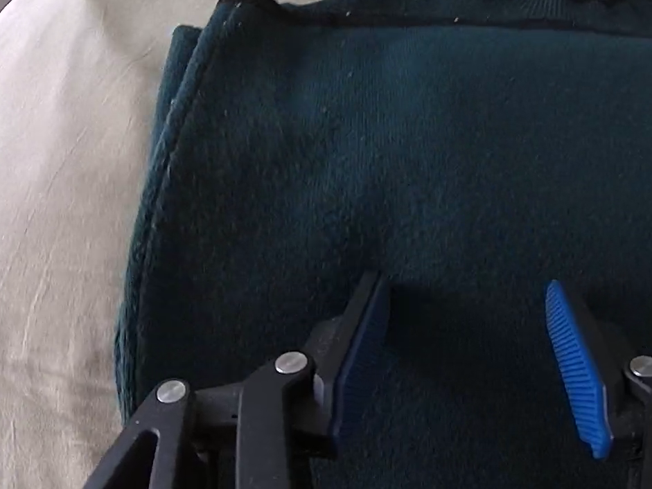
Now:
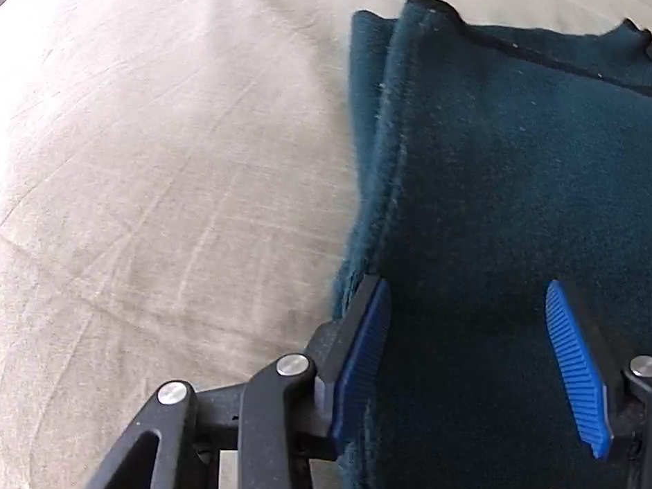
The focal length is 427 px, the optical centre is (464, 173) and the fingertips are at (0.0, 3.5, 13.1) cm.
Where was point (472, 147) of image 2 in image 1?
[254, 151]
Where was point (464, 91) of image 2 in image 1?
[266, 84]
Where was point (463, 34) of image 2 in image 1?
[282, 19]
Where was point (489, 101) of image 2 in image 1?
[295, 87]
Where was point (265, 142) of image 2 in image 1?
[85, 188]
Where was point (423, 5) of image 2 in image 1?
[230, 1]
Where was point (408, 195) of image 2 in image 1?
[168, 218]
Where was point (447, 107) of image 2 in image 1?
[236, 109]
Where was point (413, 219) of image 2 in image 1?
[175, 243]
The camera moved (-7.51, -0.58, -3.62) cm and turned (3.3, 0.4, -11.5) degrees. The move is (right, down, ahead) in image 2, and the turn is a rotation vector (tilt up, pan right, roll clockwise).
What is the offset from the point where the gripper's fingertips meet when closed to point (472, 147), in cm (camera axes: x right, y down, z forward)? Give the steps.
Match in image 1: (254, 151)
Lens distortion: significant, but it mostly cancels in the depth
Without the rotation = (254, 151) rotated by (-3.3, -0.4, 11.5) degrees = (257, 134)
Parallax in x = 257 - 472 = -215 px
Pixels from centre = 257 - 464 = -207 px
Depth = (focal length * move right - pixels from centre * move ahead) / parallax = (427 * (-7.51) - (-207) * (-3.62)) / (-215) = (-3206.77 - 749.34) / (-215) = -3956.11 / (-215) = 18.4 cm
Right of the camera = (x - centre x) * depth / focal length = (472 - 464) * 18.4 / 427 = 0.3 cm
Down from the camera = (y - centre y) * depth / focal length = (147 - 173) * 18.4 / 427 = -1.1 cm
Offset = (right, down, depth) - fingertips = (0.3, -1.1, 18.4) - (0.0, 3.5, 13.1) = (0.3, -4.6, 5.3) cm
Between the fingers? no
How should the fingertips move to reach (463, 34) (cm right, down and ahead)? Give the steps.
Match in image 1: (282, 19)
Lens distortion: too large to triangulate
Depth ~ 22.5 cm
Right of the camera ~ 0.0 cm
Down from the camera ~ -7.6 cm
Offset = (right, down, depth) - fingertips = (0.0, -7.6, 22.5) - (0.0, 3.5, 13.1) = (0.0, -11.1, 9.4) cm
Between the fingers? no
